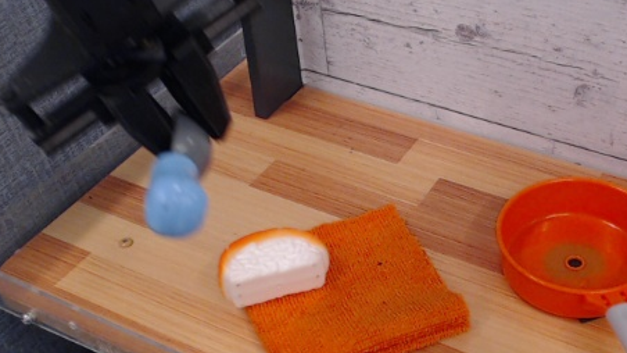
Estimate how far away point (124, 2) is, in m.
0.297
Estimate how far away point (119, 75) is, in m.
0.326
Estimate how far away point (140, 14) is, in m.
0.304
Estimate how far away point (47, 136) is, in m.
0.318
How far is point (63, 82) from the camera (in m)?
0.304
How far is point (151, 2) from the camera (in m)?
0.306
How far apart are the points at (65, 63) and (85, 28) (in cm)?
2.1
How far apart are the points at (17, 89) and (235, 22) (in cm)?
8.6
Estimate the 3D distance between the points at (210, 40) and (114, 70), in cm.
3.9
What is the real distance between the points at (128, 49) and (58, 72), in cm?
2.6
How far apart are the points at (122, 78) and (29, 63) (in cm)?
3.3
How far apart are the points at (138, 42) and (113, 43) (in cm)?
0.9
